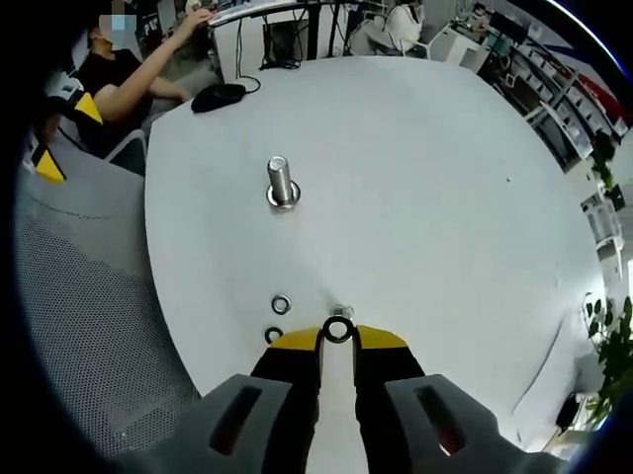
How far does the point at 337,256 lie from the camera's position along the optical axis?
212mm

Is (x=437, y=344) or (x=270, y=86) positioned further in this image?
(x=270, y=86)

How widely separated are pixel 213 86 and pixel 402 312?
1.528ft

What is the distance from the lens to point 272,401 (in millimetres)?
47

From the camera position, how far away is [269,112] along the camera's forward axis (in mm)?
285

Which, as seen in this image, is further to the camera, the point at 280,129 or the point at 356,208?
the point at 280,129

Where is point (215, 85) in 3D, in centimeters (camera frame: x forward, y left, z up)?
(26.6, 21.2, 28.1)

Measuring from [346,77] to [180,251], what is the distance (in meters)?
0.43

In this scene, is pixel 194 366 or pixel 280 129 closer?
pixel 194 366

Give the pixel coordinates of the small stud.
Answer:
(342,312)

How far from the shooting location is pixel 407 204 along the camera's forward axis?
240mm

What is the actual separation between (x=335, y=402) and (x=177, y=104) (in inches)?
39.31

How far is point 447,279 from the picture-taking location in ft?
0.69

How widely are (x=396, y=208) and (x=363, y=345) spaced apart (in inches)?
7.23

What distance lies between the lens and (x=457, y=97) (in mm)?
378

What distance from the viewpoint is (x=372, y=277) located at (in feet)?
0.68

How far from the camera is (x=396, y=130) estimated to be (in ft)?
0.94

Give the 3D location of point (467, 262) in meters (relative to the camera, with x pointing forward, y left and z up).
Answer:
(0.220, -0.175, -0.032)
